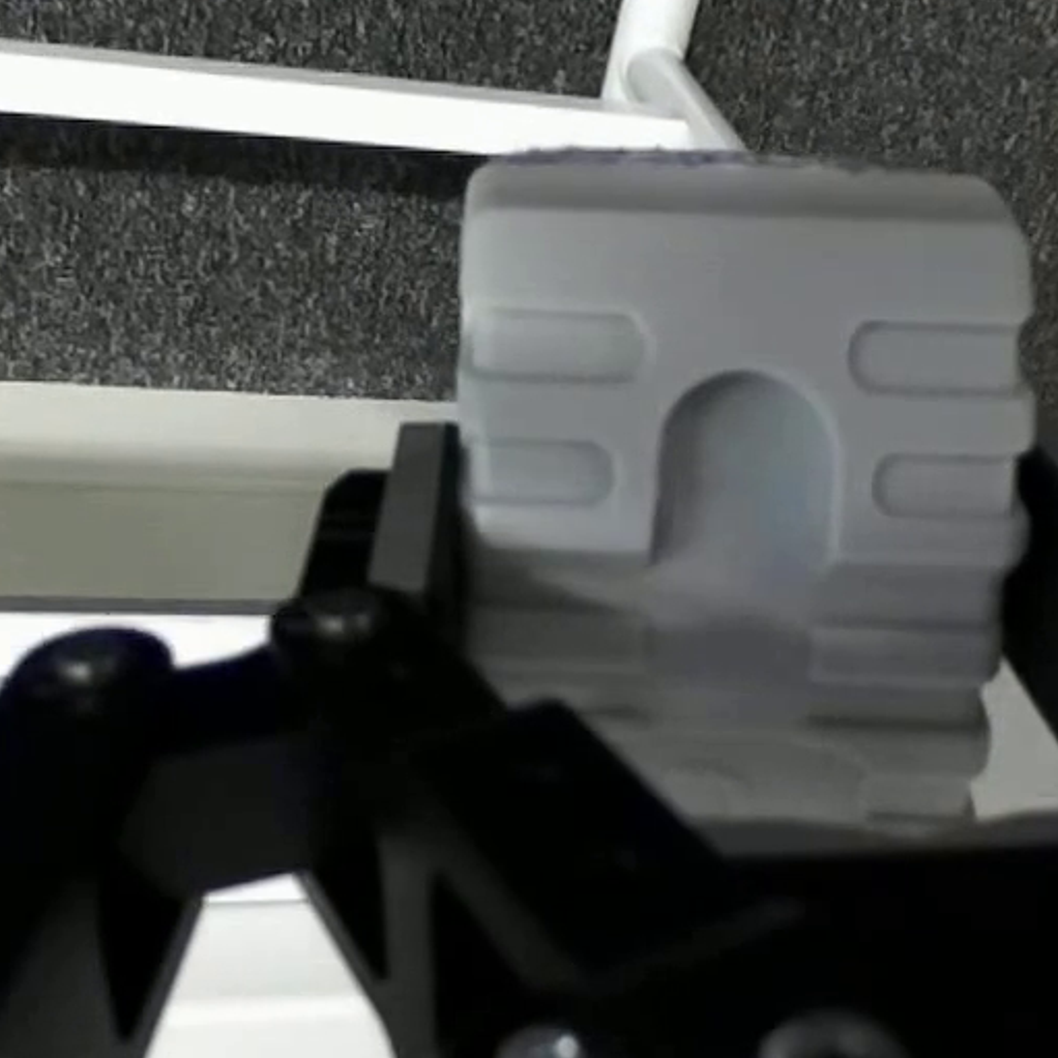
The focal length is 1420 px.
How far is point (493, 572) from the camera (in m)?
0.16
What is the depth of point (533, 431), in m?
0.15
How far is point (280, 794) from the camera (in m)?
0.12
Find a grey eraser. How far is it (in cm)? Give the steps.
Position in the image: (748, 456)
Edges: (466, 481), (1015, 494)
Size in the image = sqrt((1015 - 466)^2 + (494 - 481)^2) = 549 px
Physical size: about 6.0 cm
Distance = focal length * physical size / size in the image = 1420 * 6.0 / 549 = 15.5 cm
